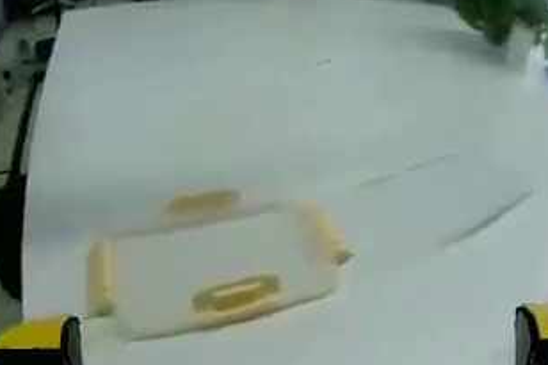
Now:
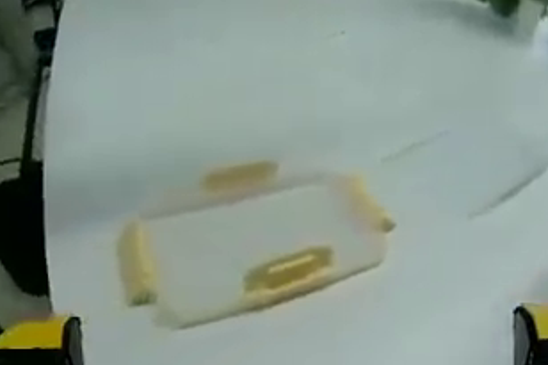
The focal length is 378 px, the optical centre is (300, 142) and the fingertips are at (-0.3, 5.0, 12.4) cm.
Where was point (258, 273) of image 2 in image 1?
[206, 296]
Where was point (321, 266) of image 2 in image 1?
[269, 293]
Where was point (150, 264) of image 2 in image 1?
[111, 279]
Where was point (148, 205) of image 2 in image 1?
[118, 224]
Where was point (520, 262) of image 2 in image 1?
[484, 295]
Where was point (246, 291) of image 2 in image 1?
[195, 312]
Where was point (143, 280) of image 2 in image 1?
[104, 294]
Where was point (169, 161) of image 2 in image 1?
[142, 183]
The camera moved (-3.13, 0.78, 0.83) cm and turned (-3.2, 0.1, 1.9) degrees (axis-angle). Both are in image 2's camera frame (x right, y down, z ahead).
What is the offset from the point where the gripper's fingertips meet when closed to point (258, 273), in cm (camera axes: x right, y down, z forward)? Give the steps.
Same point in image 1: (206, 296)
Lens distortion: too large to triangulate
Estimated depth ~ 21.7 cm
Right of the camera ~ -2.5 cm
Down from the camera ~ 7.8 cm
From the fingertips = (right, down, depth) - fingertips = (-2.5, 7.8, 21.7) - (-0.3, 5.0, 12.4) = (-2.2, 2.8, 9.3) cm
If I closed now, would that point be between the fingertips? no
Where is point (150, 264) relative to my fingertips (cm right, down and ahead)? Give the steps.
Same point in image 1: (111, 279)
Lens distortion: too large to triangulate
Estimated depth ~ 24.4 cm
Right of the camera ~ -10.6 cm
Down from the camera ~ 8.6 cm
From the fingertips = (right, down, depth) - fingertips = (-10.6, 8.6, 24.4) - (-0.3, 5.0, 12.4) = (-10.3, 3.6, 12.0) cm
If I closed now, would that point be between the fingertips? no
